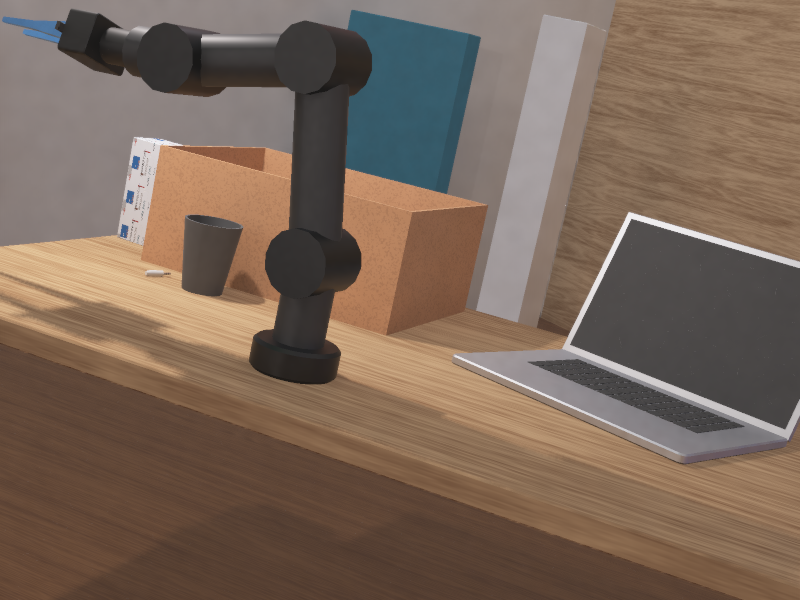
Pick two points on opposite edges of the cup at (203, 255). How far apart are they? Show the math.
Physical size ≈ 6.5 cm
Edge pixels: (183, 253), (232, 258)
Apparent size = √((232 − 183)² + (258 − 253)²) = 49 px
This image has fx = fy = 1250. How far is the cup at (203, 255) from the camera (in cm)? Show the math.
Distance from the camera = focal length × physical size ÷ apparent size = 1250 × 6.5 ÷ 49 = 165.8 cm
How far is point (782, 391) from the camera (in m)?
1.556
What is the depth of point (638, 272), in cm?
174.1
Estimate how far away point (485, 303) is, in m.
4.660
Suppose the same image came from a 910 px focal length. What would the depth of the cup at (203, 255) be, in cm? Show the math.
Distance from the camera = focal length × physical size ÷ apparent size = 910 × 6.5 ÷ 49 = 120.7 cm
